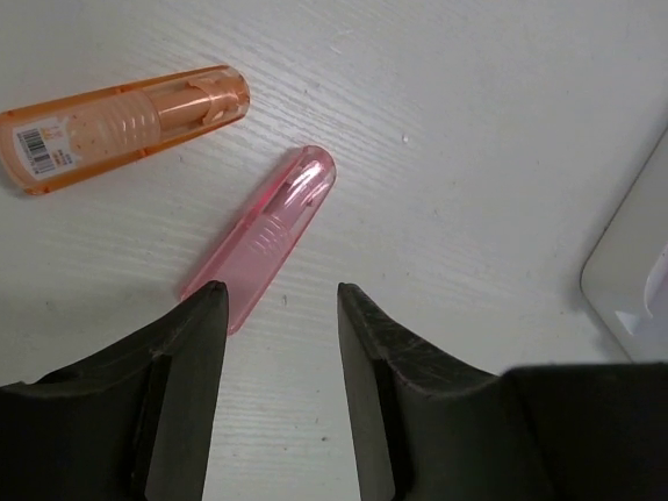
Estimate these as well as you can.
Operator: In which horizontal direction must the orange tube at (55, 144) be translated to be centred in the frame?
A) left
B) right
Robot: B
Operator: In the picture, is the orange tube further left or further right than the translucent pink pen case at (251, 255)?
A) left
B) right
Robot: A
